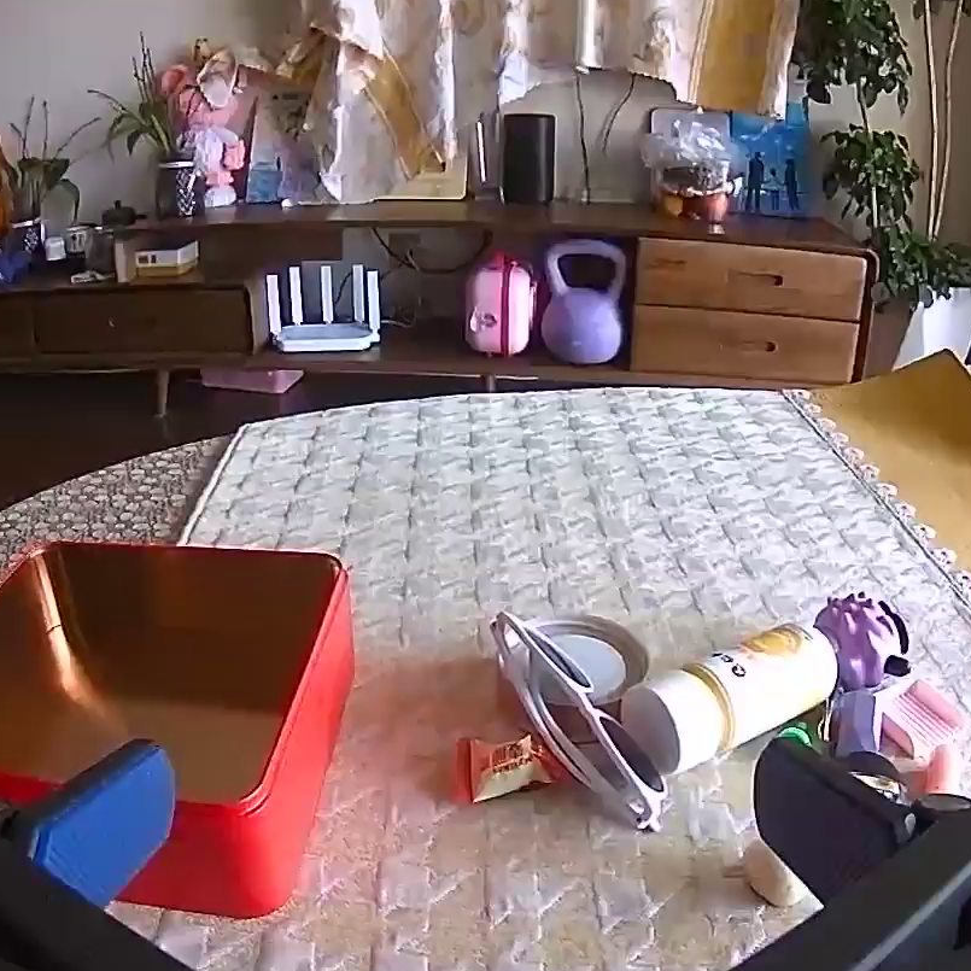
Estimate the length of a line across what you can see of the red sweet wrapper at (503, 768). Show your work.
Actual span ≈ 4.5 cm
Endpoints: (454, 771), (555, 766)
Apparent span = √((555 - 454)² + (771 - 766)²) = 101 px
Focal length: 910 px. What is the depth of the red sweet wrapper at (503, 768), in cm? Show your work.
Depth = focal length · actual span / apparent span = 910 · 4.5 / 101 = 40.5 cm
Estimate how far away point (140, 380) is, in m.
2.275
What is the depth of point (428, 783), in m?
0.396
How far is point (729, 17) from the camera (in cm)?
170.9
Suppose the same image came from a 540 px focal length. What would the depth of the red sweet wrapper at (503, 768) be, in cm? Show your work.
Depth = focal length · actual span / apparent span = 540 · 4.5 / 101 = 24.1 cm
